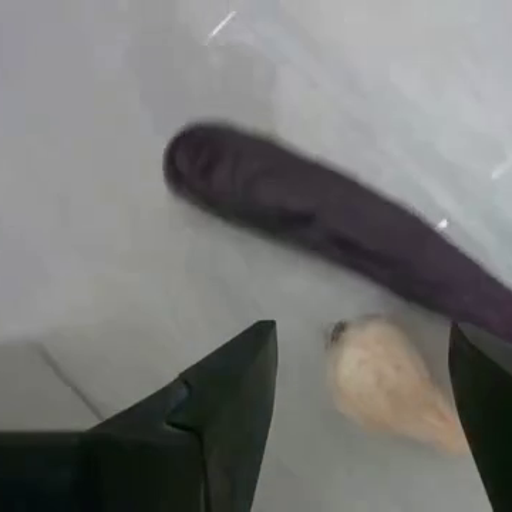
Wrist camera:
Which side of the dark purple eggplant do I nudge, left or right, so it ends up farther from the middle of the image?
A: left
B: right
A: left
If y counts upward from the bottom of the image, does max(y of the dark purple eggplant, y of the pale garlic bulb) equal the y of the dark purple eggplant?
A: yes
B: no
A: yes
